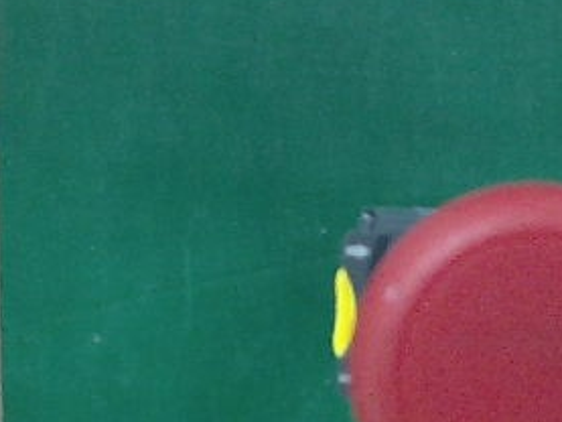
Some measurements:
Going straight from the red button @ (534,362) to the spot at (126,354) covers 0.073 metres.
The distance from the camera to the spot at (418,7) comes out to 0.165 metres.
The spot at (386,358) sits 0.136 metres from the camera.
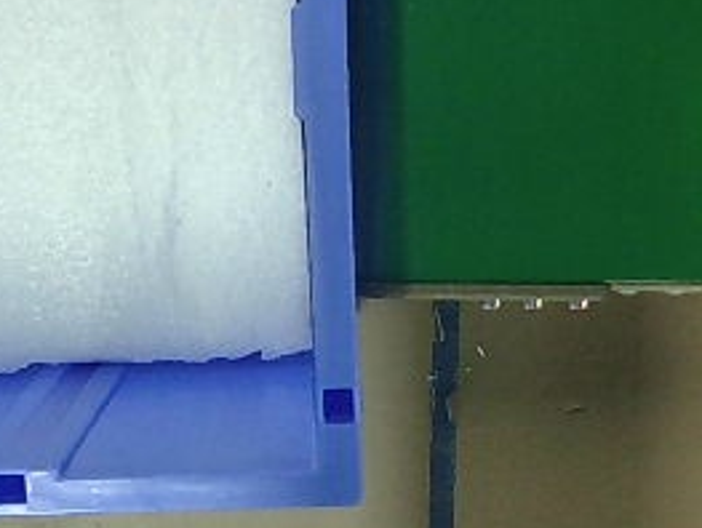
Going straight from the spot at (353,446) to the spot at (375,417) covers 0.143 metres.
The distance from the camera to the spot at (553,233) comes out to 0.406 metres.
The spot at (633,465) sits 0.493 metres from the camera.
